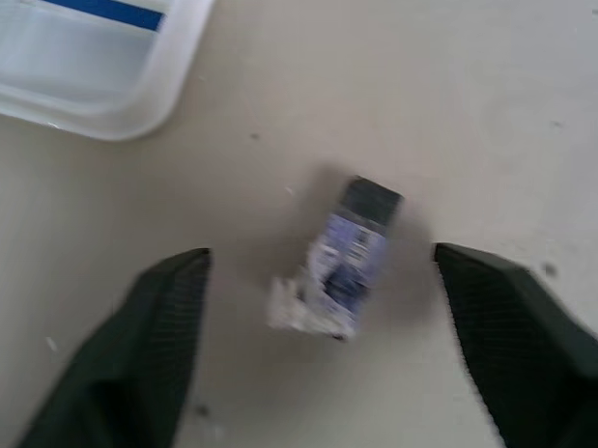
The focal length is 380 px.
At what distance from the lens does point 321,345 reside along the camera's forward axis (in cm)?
9.4

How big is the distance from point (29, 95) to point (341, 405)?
11.7cm

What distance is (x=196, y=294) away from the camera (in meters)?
0.083

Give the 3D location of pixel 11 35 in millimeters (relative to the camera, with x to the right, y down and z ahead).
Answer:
(-88, -58, 113)

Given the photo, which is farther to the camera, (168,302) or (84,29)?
(84,29)

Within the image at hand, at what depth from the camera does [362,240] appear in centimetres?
9.3

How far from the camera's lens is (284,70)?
0.375 ft

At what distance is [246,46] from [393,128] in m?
0.051

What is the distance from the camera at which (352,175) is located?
4.29 inches

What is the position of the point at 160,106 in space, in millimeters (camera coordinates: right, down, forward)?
(-39, -33, 107)

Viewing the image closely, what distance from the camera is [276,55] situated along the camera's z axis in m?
0.115

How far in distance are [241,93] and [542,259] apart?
0.098m

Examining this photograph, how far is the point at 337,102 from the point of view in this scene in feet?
0.371

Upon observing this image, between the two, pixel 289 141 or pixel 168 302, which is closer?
pixel 168 302

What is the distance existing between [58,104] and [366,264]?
93 mm

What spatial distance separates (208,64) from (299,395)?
0.095m

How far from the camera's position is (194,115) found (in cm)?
11.1

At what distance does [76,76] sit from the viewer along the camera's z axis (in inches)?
4.32

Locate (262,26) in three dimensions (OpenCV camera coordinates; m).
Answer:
(-0.011, -0.060, 0.116)

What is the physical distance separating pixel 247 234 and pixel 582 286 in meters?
0.094
